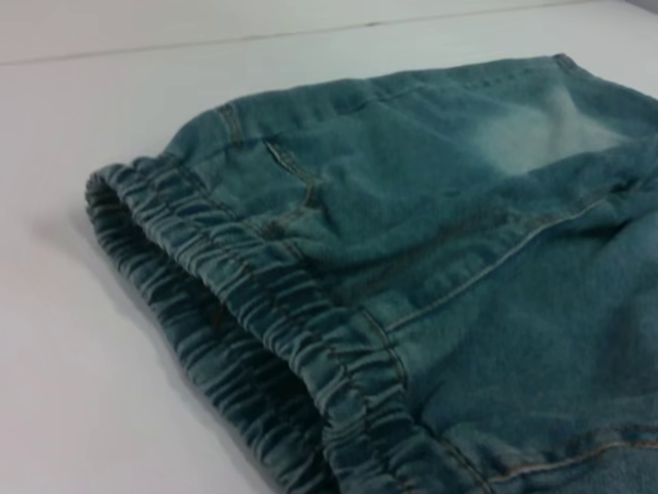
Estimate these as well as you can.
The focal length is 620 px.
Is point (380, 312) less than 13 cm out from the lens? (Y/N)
N
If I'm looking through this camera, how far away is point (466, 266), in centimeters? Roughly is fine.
33
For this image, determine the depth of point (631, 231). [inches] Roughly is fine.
15
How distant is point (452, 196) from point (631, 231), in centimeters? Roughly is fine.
11
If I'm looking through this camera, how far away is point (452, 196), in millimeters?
382
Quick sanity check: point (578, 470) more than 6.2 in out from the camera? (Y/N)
Y
